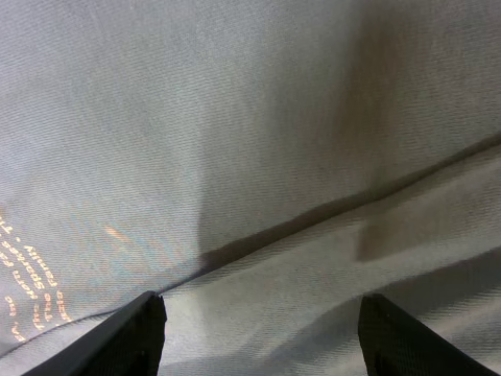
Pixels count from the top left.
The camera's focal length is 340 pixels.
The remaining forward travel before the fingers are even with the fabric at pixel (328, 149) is 2.4 centimeters.
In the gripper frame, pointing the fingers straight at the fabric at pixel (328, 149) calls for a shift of 2.0 centimeters to the right and 3.9 centimeters up.
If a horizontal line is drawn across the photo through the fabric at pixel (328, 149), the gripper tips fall below it.
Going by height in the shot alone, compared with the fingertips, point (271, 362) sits lower.
